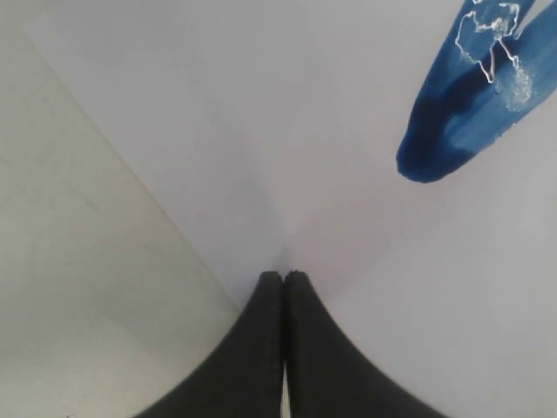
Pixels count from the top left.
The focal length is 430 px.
- What distance along the pointing axis separates the jaws from the paper seen at [262, 104] in cm? No need to be exact. Spell it out.
- two centimetres
- Gripper needs to face the paper seen at [262, 104]. What's the shift across and up/down in cm? No need to be exact. Spell it out.
- one centimetre to the left, five centimetres up
